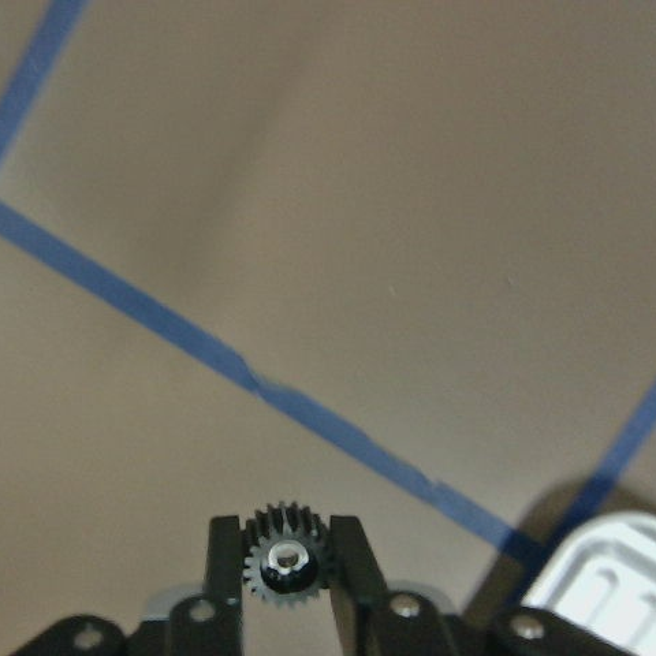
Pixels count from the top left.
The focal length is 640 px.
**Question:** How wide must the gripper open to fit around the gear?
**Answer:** Probably around 0.7 inches.

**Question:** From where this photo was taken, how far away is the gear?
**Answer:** 5.5 inches, roughly.

